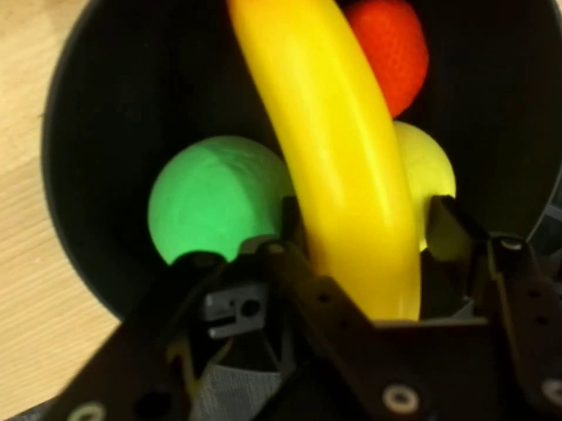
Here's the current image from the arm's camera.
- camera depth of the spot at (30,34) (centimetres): 17.2
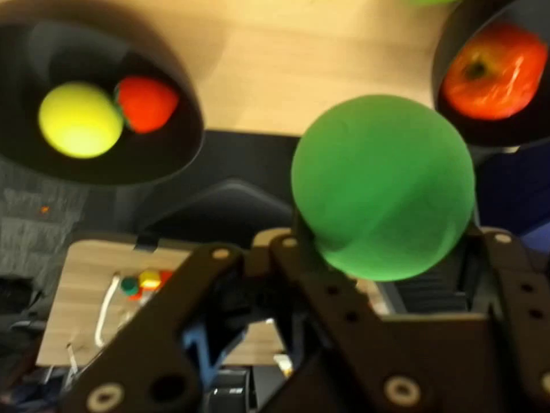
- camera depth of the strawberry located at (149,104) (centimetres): 34.8
